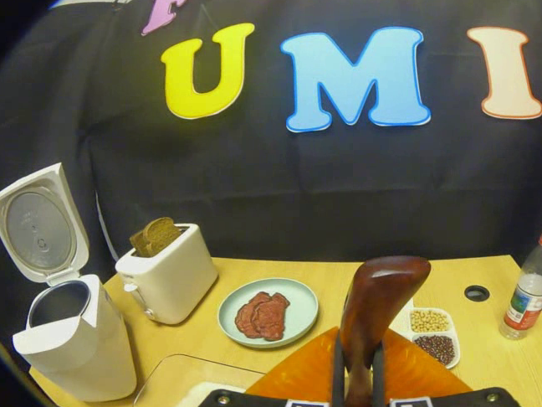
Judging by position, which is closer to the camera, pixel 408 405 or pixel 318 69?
pixel 408 405

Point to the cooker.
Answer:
(73, 344)

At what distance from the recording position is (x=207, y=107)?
0.712 meters

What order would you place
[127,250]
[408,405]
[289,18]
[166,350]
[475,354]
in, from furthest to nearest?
[127,250] > [289,18] > [166,350] > [475,354] > [408,405]

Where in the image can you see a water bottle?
(529,298)

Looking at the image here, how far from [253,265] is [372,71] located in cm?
63.1

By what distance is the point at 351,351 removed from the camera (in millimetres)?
101

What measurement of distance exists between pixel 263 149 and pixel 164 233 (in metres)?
0.339

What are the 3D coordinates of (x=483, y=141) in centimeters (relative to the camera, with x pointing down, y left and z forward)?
(-17.5, -47.4, 46.2)

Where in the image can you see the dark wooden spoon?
[383,290]

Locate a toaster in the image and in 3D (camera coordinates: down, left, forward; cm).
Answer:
[169,281], at (17.0, 21.7, 50.0)

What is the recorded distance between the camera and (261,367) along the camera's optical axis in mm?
369

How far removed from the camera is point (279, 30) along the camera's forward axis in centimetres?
58.1

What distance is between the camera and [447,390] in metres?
0.058

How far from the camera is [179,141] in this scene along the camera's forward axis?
0.780 m

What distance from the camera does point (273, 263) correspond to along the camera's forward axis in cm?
70.2

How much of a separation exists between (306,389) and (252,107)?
0.693 metres

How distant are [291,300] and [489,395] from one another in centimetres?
50.6

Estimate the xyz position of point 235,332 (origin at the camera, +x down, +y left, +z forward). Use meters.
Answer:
(0.266, 0.083, 0.448)

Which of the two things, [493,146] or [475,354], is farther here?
[493,146]

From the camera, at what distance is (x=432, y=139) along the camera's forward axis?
0.516 metres
